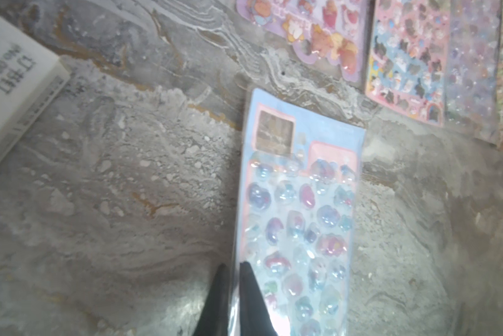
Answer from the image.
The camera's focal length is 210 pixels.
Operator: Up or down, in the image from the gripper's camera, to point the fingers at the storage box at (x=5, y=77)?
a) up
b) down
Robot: a
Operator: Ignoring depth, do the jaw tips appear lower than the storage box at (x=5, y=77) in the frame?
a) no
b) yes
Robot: b
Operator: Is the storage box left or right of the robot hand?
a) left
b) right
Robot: a
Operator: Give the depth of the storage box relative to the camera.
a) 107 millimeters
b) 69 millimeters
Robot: b
